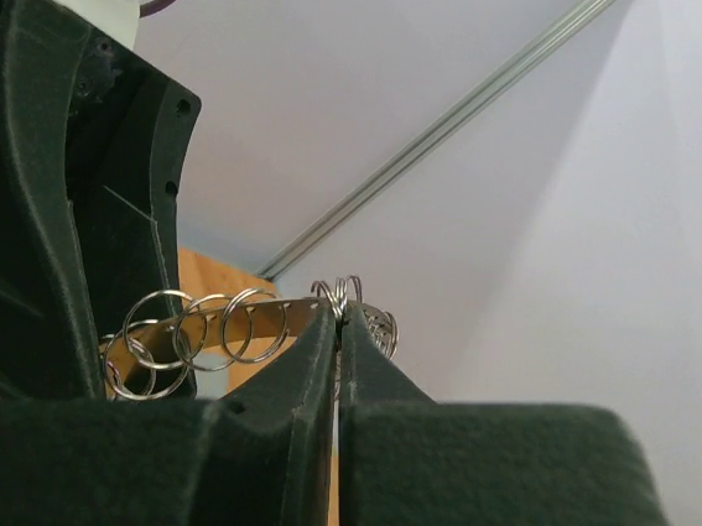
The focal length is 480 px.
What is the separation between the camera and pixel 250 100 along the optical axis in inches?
29.26

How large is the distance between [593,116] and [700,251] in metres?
0.274

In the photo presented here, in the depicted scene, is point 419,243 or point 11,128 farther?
point 419,243

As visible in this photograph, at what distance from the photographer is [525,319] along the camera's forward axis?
739mm

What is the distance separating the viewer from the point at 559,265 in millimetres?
734

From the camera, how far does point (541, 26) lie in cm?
85.8

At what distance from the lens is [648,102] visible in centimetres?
73.0

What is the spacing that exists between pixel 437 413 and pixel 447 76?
0.915 meters

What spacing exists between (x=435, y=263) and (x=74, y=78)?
759 millimetres

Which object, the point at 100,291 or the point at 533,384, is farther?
the point at 533,384

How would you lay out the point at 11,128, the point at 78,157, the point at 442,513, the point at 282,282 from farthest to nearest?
the point at 282,282 > the point at 78,157 > the point at 11,128 > the point at 442,513

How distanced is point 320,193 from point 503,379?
1.596ft

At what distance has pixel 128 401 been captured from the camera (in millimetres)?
34

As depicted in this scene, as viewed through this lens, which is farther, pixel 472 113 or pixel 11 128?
pixel 472 113

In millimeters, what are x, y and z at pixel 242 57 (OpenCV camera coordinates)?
(-156, -295, 687)

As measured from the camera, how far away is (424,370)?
806 millimetres

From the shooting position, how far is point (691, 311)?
0.619 meters

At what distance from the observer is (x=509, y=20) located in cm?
82.1

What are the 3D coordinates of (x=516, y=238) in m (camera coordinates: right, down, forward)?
(0.273, -0.041, 0.785)

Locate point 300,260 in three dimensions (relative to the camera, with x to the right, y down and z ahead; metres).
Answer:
(-0.109, -0.006, 1.040)

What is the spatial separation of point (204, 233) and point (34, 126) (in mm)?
811

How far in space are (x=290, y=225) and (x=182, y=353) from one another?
0.844 metres

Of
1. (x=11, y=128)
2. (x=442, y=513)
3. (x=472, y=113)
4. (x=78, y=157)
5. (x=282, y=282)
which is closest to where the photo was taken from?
(x=442, y=513)
